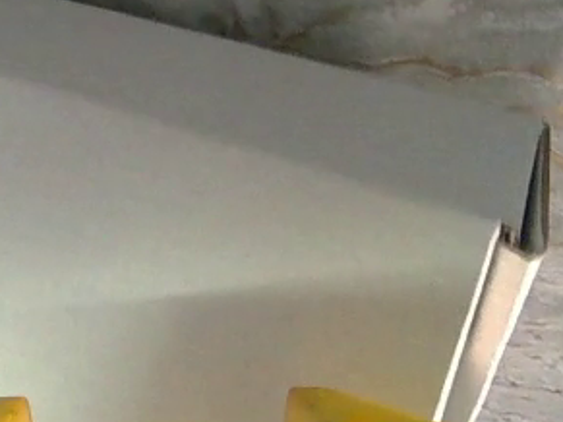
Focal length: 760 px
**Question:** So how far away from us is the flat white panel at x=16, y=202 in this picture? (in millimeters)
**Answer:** The camera is 123 mm from the flat white panel at x=16, y=202.

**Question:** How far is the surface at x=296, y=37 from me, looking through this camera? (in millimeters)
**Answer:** Looks like 138 mm.

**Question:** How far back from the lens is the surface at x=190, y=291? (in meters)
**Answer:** 0.117 m or so.

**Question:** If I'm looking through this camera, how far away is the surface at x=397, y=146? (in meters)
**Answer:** That's 0.119 m.

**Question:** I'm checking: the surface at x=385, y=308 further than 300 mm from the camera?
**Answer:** no

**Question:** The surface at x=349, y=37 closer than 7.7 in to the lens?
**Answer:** yes

